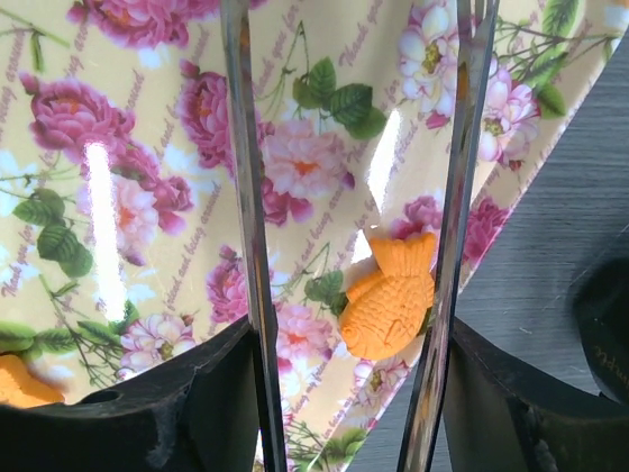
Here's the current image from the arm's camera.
Q: Could the gripper sweep through the whole right half of the photo and hit the part of the floral tray at (120, 263)?
(A) yes
(B) no
A: B
Q: If an object at the centre and the floral tray at (120, 263) were listed from left to right, would the floral tray at (120, 263) be listed after or before the centre object?
(A) before
(B) after
A: A
